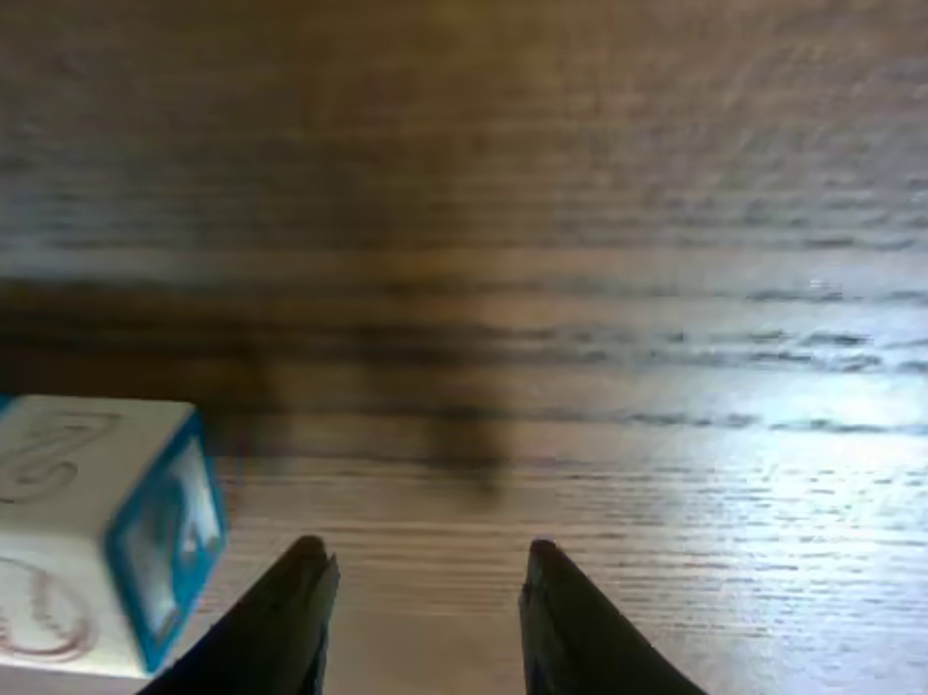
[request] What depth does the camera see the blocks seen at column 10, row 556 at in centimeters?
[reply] Around 8.0 cm
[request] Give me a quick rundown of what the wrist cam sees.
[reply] A pale block with blue edging on one face and markings on its sides sits at the left, partly cut off by the frame. Two dark gripper fingers come in from the bottom with nothing between them. The rest is bare brown wood grain, with a bright glare patch on the right.
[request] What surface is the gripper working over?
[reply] Brown wood with visible grain
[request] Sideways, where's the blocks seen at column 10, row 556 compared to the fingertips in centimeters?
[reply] Left 5.1 cm
